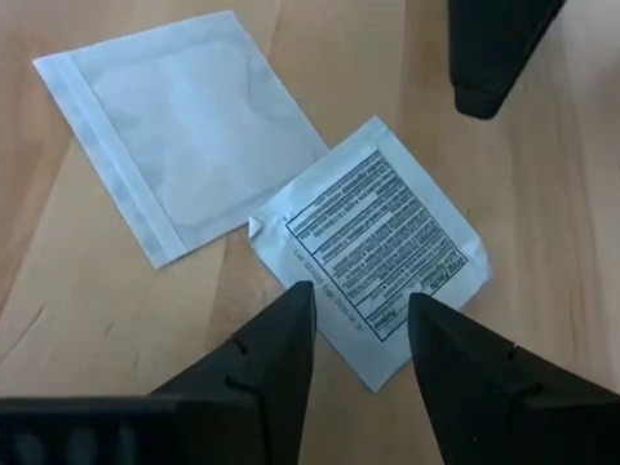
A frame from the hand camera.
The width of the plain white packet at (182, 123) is 6cm.
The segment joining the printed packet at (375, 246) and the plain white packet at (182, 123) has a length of 6cm.
